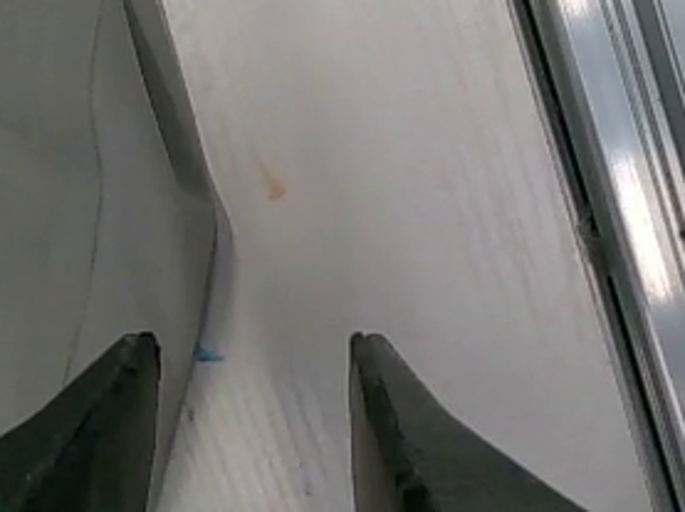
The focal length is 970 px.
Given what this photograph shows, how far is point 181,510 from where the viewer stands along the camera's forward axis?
20.8 centimetres

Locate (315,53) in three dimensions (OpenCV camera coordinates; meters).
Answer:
(-0.005, -0.040, 0.190)

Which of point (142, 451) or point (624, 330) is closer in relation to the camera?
point (142, 451)

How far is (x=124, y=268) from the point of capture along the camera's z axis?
0.653 ft

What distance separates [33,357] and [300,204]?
0.066m

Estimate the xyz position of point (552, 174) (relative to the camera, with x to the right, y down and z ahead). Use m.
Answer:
(0.042, -0.016, 0.192)

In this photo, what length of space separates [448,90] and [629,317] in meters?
0.058

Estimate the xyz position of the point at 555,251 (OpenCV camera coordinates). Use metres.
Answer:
(0.042, -0.001, 0.195)

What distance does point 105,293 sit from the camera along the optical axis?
20.0cm

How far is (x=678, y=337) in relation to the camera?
0.637ft

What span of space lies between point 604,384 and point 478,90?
65 mm

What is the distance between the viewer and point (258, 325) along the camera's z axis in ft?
0.657

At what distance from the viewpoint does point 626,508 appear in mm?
203

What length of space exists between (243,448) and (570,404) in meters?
0.068

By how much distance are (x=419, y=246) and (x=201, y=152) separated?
0.157ft

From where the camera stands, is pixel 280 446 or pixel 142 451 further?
pixel 280 446

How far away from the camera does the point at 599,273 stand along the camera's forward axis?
7.69 inches

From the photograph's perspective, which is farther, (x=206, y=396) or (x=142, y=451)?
(x=206, y=396)

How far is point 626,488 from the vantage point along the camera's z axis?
203 millimetres

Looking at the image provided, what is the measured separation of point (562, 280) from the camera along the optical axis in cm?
19.6

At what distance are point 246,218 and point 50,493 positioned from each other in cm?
11.4
